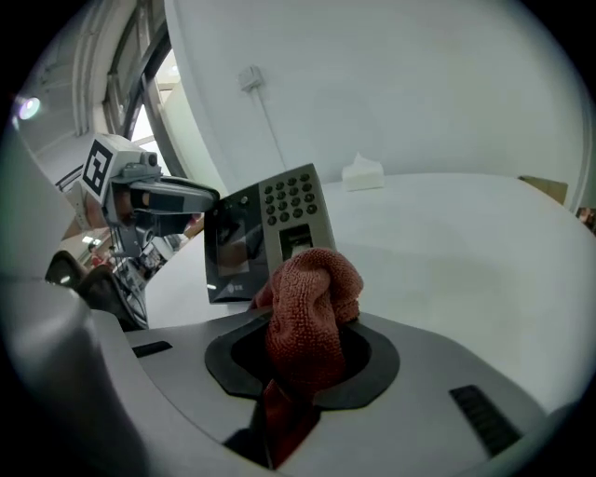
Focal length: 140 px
**Compare the spot at 201,223 with the small white box at 362,172: which one is closer to the camera?
Options: the spot at 201,223 | the small white box at 362,172**
the small white box at 362,172

**How much distance separates the camera from the spot at 254,144?
Options: 0.535 meters | 0.052 meters | 0.246 meters | 0.113 meters**
0.535 meters

**Please tell me the depth of the spot at 200,193 as seen from the camera.
Options: 0.087 meters | 0.136 meters**
0.136 meters

**Which of the spot at 314,148 and the spot at 299,267 is at the greater distance from the camera?
Options: the spot at 299,267 | the spot at 314,148**
the spot at 314,148

**How much distance separates the camera from the spot at 420,241?
Options: 0.150 meters | 0.312 meters | 0.647 meters | 1.344 meters**
0.150 meters

**How far away from the viewer does the spot at 349,206 sit?
Options: 0.081 meters | 0.546 meters | 0.152 meters | 0.289 meters**
0.289 meters

